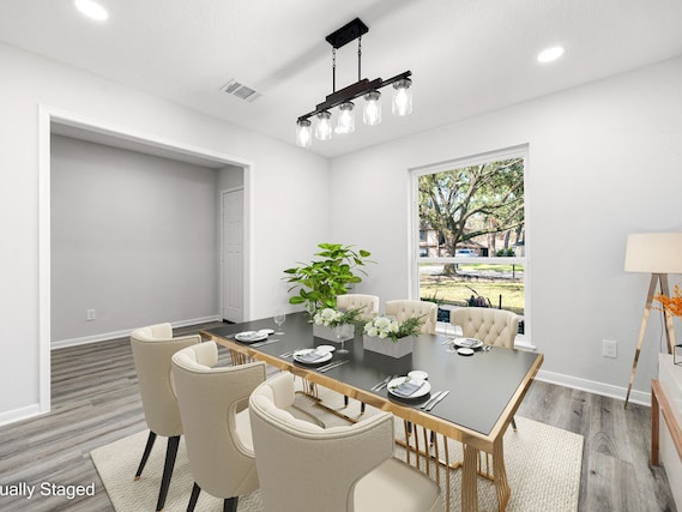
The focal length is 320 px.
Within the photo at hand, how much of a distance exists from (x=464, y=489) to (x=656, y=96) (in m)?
3.25

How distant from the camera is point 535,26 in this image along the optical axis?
7.00 ft

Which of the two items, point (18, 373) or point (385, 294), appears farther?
point (385, 294)

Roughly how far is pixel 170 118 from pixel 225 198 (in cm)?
256

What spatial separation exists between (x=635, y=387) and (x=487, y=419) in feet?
8.29

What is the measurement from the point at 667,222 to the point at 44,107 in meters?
4.96

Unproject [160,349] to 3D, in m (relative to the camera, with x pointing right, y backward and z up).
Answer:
(-0.86, -1.55, -0.45)

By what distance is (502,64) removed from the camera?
2.56 metres

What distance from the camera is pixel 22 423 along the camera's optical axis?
2.40m

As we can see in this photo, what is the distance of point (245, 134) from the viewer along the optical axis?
3.93 meters

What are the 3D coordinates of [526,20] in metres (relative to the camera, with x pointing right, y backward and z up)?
(1.20, -2.08, 1.52)

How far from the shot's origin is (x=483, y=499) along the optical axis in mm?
1643

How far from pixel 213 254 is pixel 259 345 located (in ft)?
14.4

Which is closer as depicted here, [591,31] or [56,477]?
[56,477]

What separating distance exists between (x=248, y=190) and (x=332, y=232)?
1489mm

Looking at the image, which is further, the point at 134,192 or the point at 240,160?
the point at 134,192

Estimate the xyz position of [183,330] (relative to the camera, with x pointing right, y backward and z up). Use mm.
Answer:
(-2513, -5188, -1190)

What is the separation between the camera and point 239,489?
125 cm

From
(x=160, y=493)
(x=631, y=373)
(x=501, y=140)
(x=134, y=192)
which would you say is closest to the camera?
(x=160, y=493)

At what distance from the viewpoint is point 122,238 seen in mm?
4875

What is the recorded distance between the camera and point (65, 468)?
192 centimetres

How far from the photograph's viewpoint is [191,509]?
142cm

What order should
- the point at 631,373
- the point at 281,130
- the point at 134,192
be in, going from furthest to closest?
the point at 134,192
the point at 281,130
the point at 631,373
